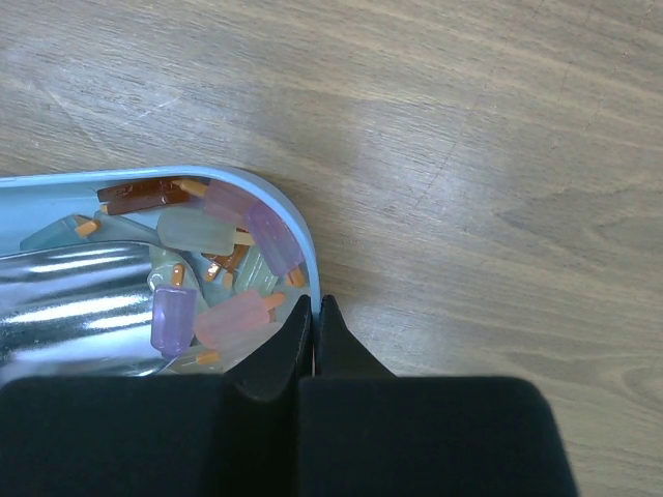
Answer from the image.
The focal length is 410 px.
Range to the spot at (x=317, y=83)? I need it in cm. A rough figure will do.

15 centimetres

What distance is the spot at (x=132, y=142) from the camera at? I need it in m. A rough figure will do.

0.15 metres

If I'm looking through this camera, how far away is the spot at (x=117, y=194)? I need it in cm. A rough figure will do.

15 centimetres

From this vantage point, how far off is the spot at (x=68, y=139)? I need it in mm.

151 millimetres

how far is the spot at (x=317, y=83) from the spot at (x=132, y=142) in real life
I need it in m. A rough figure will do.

0.07 metres

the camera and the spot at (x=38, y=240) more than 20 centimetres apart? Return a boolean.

False

